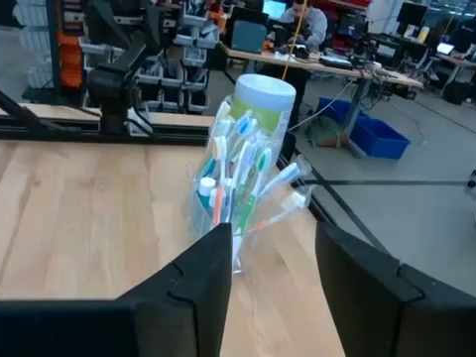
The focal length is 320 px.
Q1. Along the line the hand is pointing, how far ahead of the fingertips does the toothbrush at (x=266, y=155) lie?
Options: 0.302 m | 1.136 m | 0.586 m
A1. 0.302 m

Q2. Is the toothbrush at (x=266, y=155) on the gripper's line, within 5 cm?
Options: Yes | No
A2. No

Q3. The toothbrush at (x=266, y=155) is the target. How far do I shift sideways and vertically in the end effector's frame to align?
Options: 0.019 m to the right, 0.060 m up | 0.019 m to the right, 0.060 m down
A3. 0.019 m to the right, 0.060 m down

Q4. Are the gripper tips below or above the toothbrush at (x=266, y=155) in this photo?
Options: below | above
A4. below

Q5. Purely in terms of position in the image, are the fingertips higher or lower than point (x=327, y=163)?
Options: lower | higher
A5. lower

